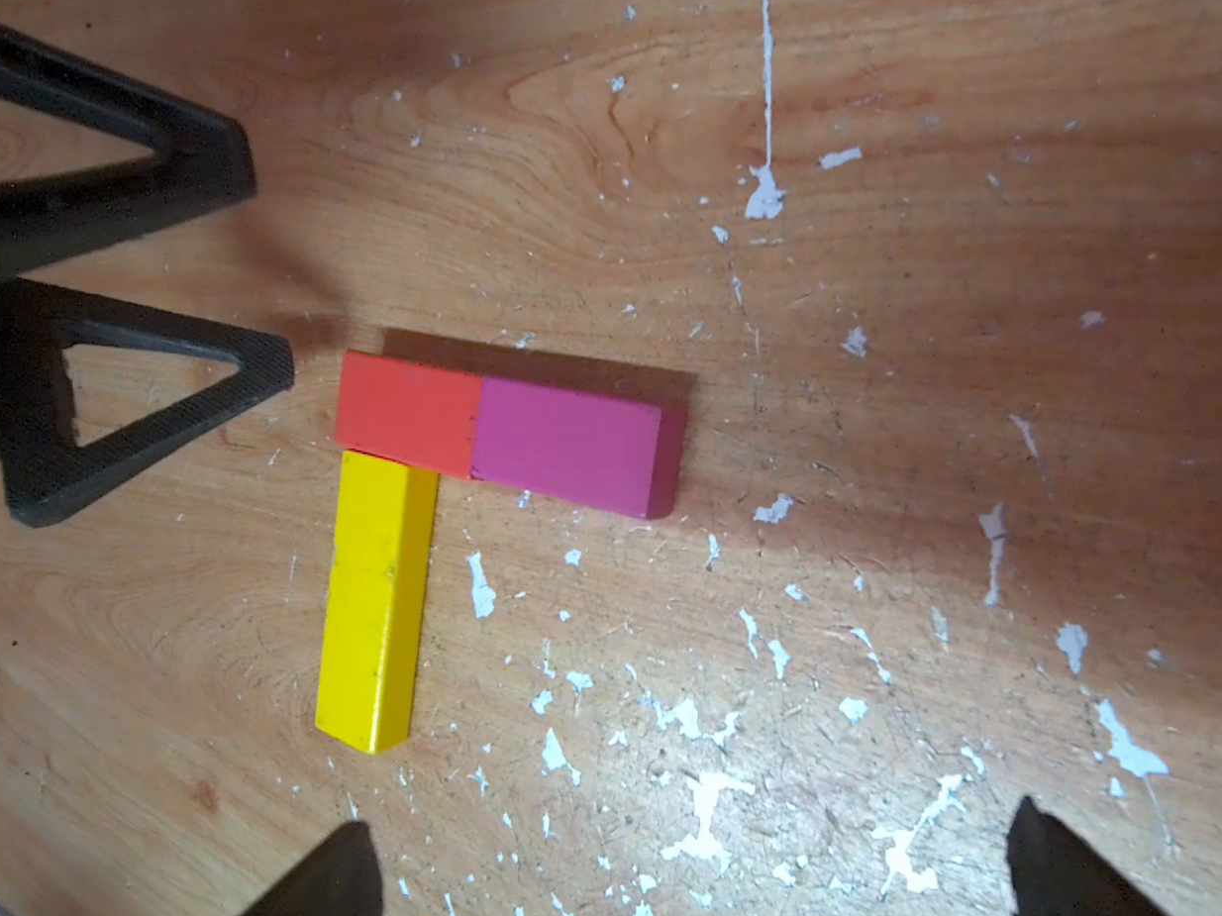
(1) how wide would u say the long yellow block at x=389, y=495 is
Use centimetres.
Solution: around 3.3 cm
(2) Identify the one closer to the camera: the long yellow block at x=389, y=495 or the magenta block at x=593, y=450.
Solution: the magenta block
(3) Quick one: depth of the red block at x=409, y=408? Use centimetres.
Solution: around 21.1 cm
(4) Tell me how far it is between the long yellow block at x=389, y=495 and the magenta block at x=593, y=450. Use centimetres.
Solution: around 8.1 cm
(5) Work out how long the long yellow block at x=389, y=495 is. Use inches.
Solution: around 3.5 in
